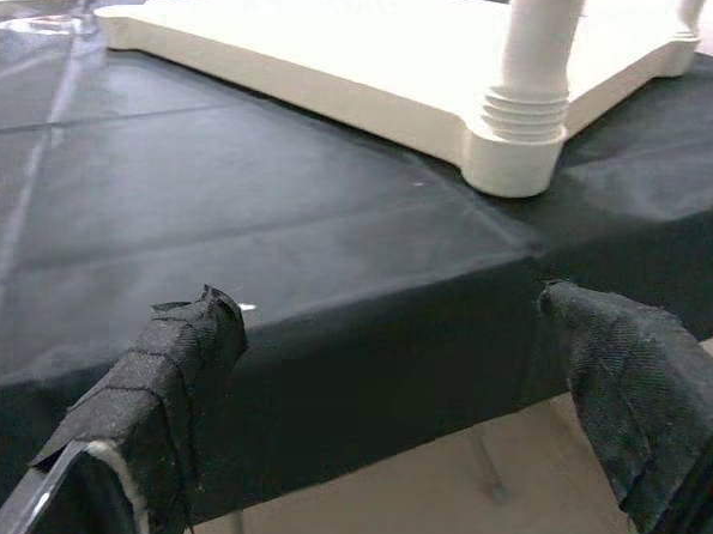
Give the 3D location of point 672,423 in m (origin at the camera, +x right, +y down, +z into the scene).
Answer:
(0.044, 0.022, 0.067)

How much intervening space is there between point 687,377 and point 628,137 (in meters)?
0.34

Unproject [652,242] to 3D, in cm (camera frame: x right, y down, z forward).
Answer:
(15.3, -1.3, 25.0)

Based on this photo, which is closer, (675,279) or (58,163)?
(675,279)

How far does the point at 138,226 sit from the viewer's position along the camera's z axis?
0.26 m

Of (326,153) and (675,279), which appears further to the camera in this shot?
(326,153)

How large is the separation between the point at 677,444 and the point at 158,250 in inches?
8.91

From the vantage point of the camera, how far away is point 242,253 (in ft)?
0.78

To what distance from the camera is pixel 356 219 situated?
25.9 cm

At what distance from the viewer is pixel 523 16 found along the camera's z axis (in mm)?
241

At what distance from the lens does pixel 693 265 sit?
0.27 metres

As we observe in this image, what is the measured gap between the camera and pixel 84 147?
1.106 ft

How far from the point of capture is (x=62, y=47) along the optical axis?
0.54 m

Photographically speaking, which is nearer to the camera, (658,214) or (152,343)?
(152,343)

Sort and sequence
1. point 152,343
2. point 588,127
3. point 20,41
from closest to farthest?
point 152,343
point 588,127
point 20,41

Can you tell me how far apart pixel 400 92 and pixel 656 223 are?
0.17m

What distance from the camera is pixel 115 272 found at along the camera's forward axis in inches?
8.94

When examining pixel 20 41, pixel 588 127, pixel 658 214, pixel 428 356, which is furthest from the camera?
pixel 20 41

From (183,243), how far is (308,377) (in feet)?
0.32

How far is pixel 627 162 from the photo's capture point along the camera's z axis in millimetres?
313

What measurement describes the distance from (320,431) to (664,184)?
0.24m

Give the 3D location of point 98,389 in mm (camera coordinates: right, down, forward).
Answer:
(-37, 17, 70)

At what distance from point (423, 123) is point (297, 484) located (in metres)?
0.22
